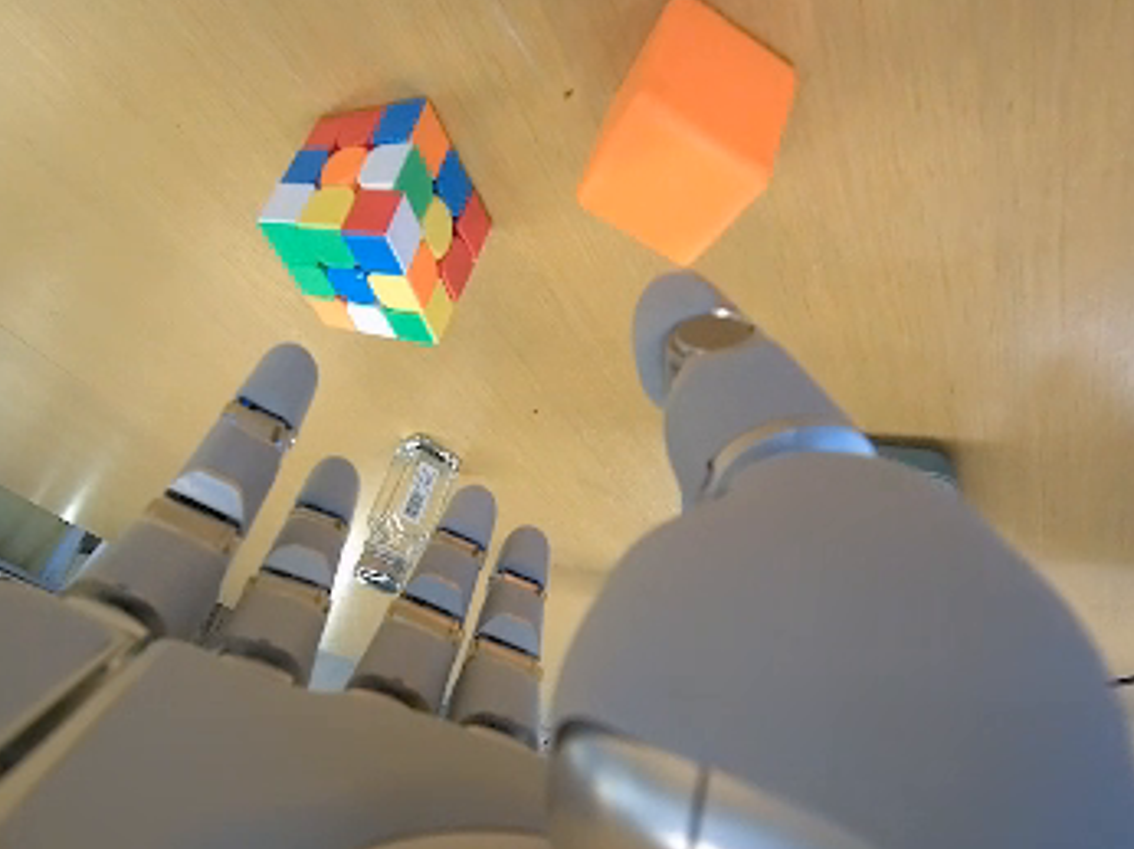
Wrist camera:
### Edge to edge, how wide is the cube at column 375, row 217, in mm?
About 77mm

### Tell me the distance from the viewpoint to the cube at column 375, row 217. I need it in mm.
About 251mm

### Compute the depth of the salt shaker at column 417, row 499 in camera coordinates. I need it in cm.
About 49.9cm

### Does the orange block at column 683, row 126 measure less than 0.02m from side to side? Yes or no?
No

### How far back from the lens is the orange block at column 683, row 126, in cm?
About 19.3cm

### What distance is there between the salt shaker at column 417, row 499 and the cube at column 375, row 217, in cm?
About 26.2cm

